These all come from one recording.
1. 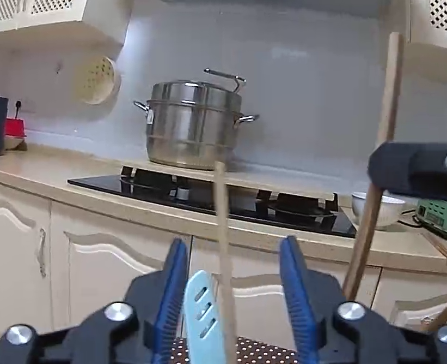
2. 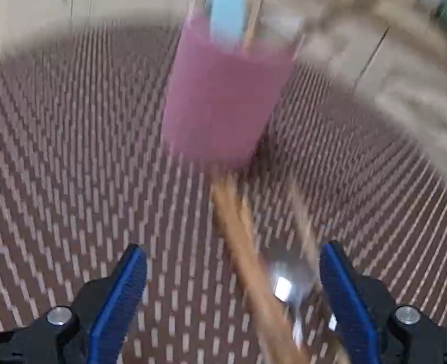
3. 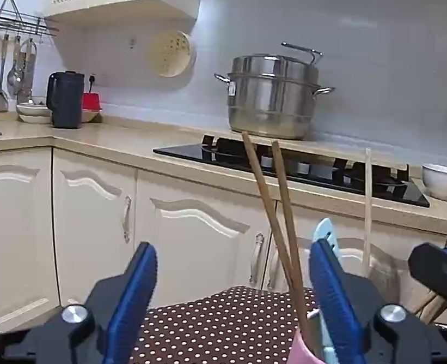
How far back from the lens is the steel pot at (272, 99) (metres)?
0.951 m

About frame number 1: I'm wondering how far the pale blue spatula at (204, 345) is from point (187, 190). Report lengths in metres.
0.655 m

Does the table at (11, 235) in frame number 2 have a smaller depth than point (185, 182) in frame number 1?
Yes

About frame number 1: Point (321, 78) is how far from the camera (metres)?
1.162 m

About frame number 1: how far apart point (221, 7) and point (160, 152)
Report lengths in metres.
0.710 m

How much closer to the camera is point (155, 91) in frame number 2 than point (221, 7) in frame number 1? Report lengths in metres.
0.928 m

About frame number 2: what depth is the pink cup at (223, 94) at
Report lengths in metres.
0.209 m

